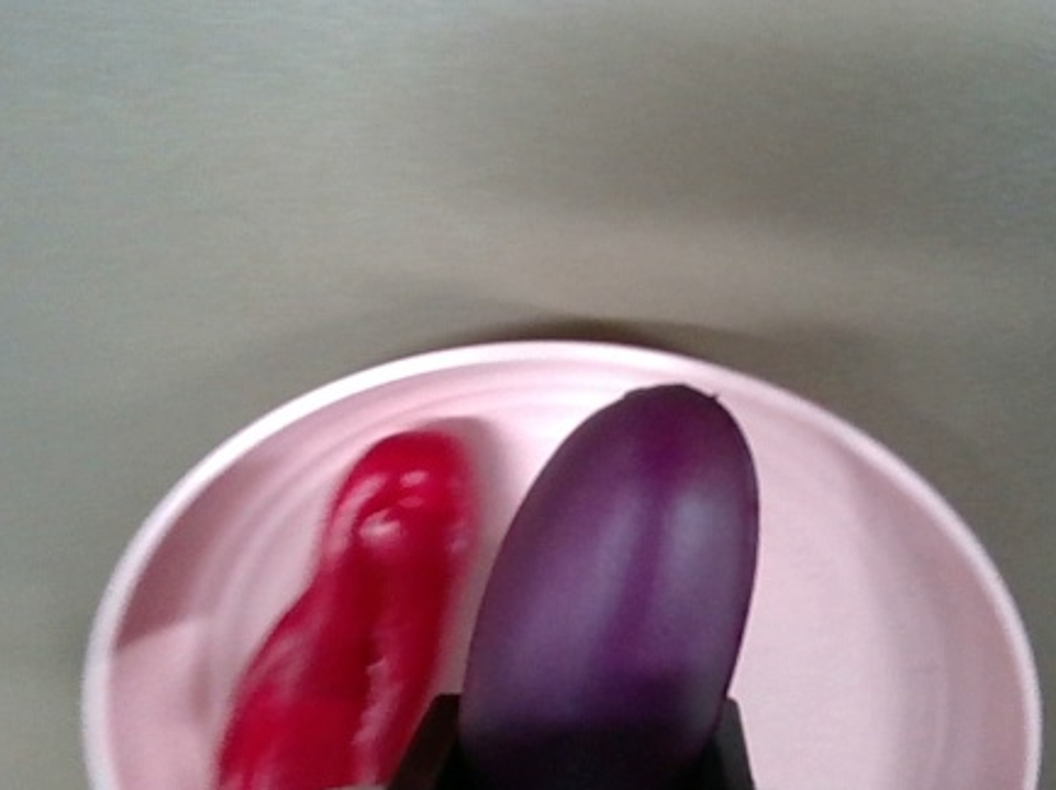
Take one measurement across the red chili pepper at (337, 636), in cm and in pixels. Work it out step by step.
True span: about 3.1 cm
Edge pixels: (288, 612), (429, 683)
Apparent span = sqrt((429 - 288)^2 + (683 - 612)^2) = 158 px
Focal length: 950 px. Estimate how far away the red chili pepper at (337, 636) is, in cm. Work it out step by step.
Depth = focal length * true span / apparent span = 950 * 3.1 / 158 = 18.6 cm
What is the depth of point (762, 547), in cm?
19.4
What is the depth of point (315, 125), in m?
0.175
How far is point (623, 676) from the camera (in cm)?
12.4
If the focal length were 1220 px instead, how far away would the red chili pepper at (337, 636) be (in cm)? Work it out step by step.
Depth = focal length * true span / apparent span = 1220 * 3.1 / 158 = 23.9 cm
